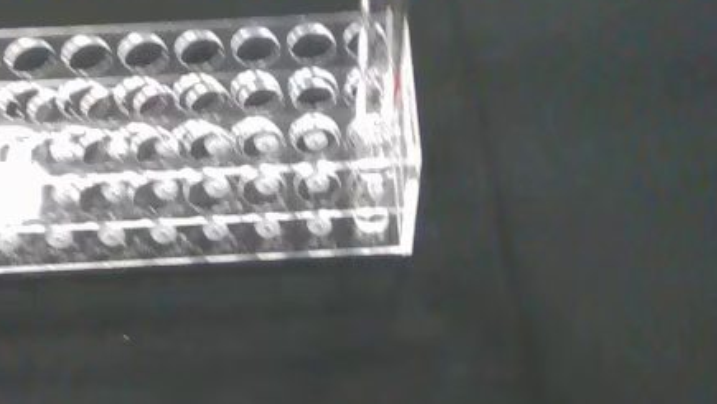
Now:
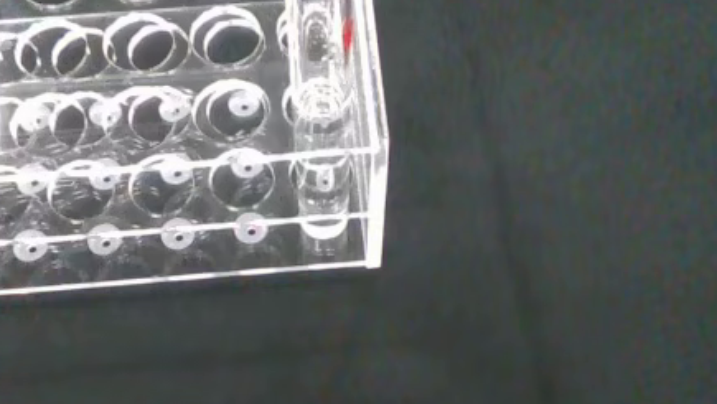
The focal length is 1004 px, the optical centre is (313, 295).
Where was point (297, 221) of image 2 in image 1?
[352, 216]
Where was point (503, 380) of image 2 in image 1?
[497, 332]
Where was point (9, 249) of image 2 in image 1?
[148, 233]
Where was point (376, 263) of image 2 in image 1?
[408, 250]
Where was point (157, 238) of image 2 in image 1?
[253, 227]
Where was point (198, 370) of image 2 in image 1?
[279, 319]
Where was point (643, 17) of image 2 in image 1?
[607, 88]
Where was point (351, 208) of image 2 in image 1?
[392, 205]
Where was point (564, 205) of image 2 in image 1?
[545, 216]
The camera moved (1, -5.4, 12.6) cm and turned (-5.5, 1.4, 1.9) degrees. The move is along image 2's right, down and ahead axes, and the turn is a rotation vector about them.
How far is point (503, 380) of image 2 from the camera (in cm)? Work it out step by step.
In image 1: (497, 332)
Lens distortion: small
With the camera's turn undone = (497, 332) rotated by (5.5, -1.4, -1.9) degrees = (471, 230)
Shift in y = 230 - 380 = -150 px
Pixels from centre = 230 - 295 = -65 px
Depth = (focal length × move down - pixels from centre × move ahead) / shift = (1004 × (-5.4) - (-65) × 12.6) / (-150) = (-5421.6 - (-819)) / (-150) = -4602.6 / (-150) = 30.7 cm
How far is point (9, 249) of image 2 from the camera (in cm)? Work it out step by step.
In image 1: (148, 233)
Lens distortion: small
With the camera's turn undone = (148, 233) rotated by (5.5, -1.4, -1.9) degrees = (117, 141)
Shift in x = 117 - 9 = 108 px
Pixels from centre = 117 - 313 = -196 px
Depth = (focal length × move right - pixels from centre × move ahead) / shift = (1004 × 1 - (-196) × 12.6) / 108 = (1004 - (-2469.6)) / 108 = 3473.6 / 108 = 32.2 cm
